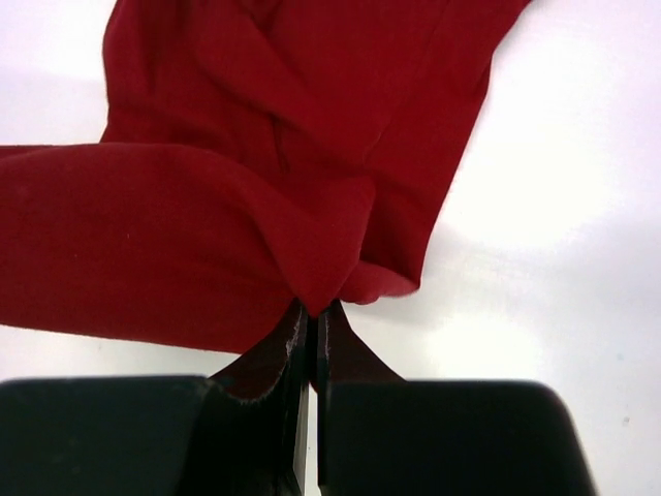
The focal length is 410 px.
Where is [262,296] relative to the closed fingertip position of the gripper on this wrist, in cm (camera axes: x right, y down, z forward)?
(-2.3, -0.1, 1.8)

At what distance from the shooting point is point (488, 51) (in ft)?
0.803

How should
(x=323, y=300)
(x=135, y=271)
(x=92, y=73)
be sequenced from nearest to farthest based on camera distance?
(x=323, y=300) → (x=135, y=271) → (x=92, y=73)

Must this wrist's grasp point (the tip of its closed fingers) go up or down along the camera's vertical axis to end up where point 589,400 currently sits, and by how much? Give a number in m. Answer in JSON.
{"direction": "down", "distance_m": 0.081}

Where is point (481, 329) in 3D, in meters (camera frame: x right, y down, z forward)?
(0.101, 0.053, 0.275)

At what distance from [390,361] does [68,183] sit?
0.219 metres

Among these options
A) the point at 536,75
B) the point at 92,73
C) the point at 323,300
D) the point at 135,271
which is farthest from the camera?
the point at 92,73

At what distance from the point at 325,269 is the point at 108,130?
0.735ft

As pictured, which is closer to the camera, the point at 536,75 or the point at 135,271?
the point at 135,271

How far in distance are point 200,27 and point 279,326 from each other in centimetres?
22.8

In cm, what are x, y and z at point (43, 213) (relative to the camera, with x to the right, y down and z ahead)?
(-11.9, -1.6, 16.7)

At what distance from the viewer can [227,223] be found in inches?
6.30

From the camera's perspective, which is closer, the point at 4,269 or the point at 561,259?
the point at 4,269

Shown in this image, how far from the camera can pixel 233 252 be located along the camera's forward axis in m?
0.162

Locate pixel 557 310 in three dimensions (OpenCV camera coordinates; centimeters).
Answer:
(14.8, 3.9, 26.6)

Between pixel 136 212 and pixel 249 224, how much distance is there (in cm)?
4.6

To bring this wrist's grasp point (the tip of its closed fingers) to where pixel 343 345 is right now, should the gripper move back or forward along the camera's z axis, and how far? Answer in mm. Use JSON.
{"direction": "back", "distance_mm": 54}

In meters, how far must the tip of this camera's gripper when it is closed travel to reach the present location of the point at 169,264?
0.066

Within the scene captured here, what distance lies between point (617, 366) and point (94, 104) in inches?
15.82

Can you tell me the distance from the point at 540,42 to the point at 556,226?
114 millimetres

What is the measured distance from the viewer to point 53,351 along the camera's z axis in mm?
322

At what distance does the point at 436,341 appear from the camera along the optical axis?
280 mm

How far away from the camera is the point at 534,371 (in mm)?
274

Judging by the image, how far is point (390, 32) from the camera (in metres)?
0.248

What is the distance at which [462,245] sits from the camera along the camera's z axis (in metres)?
0.269

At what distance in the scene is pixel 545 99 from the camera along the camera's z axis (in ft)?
0.822
